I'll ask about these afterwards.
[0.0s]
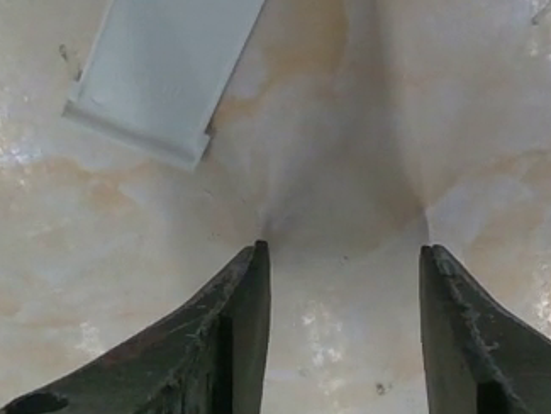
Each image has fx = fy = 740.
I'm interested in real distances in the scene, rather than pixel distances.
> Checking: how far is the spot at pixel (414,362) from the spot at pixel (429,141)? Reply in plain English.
Close to 58 millimetres.
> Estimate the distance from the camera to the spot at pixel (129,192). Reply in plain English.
The camera is 149 millimetres from the spot at pixel (129,192).
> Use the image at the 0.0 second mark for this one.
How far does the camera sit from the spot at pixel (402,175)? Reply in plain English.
143 millimetres from the camera.
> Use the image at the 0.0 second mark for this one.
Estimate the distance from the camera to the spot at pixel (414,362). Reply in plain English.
Estimated at 171 millimetres.
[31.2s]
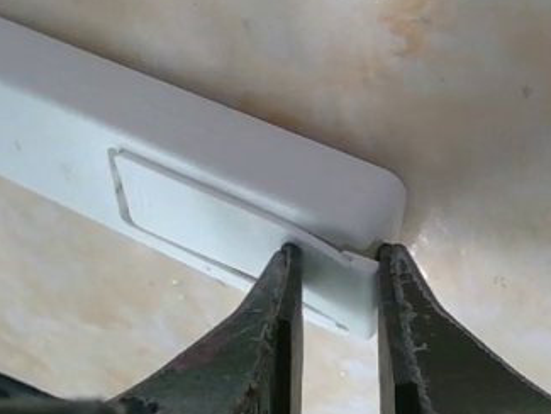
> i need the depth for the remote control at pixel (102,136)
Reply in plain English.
That's 157 millimetres.
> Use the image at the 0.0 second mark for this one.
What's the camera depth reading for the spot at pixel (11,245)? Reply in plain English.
That's 158 millimetres.
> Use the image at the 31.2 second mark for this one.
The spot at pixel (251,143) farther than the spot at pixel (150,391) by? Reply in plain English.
Something like 69 millimetres.
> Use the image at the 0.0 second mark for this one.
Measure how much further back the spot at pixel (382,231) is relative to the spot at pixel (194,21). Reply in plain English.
The spot at pixel (382,231) is farther by 22 millimetres.
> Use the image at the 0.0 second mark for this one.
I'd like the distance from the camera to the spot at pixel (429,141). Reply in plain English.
The spot at pixel (429,141) sits about 139 millimetres away.
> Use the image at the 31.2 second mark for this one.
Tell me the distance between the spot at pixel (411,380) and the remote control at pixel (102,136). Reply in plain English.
Looks like 97 millimetres.
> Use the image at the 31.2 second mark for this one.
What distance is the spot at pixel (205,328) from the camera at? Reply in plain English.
Close to 236 millimetres.
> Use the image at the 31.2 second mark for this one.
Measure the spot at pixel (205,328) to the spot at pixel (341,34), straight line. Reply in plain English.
~128 millimetres
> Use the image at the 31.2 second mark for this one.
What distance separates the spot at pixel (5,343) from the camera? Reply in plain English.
The spot at pixel (5,343) sits about 338 millimetres away.
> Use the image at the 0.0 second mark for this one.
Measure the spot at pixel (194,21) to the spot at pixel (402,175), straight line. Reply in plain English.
Roughly 49 millimetres.
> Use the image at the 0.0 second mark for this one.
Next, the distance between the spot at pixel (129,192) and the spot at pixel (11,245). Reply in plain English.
I get 29 millimetres.
